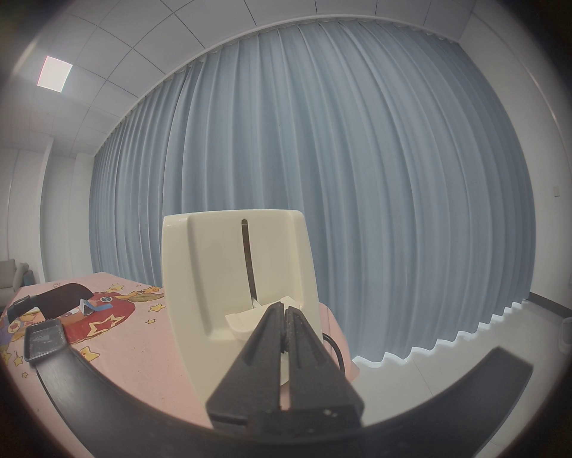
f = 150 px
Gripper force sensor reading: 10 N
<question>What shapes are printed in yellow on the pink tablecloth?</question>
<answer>Stars</answer>
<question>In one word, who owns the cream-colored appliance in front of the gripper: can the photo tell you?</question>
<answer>Unknown</answer>
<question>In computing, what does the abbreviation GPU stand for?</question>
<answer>Graphics processing unit</answer>
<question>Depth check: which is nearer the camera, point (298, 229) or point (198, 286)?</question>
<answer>point (198, 286)</answer>
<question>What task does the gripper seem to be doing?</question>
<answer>The gripper seems to be reaching for the lever on the cream-colored appliance.</answer>
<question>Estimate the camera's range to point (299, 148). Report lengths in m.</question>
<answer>0.726</answer>
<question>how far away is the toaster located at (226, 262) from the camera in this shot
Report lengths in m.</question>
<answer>0.100</answer>
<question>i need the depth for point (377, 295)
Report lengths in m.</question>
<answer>0.704</answer>
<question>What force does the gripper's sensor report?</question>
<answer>The gripper's force sensor reports 10 N.</answer>
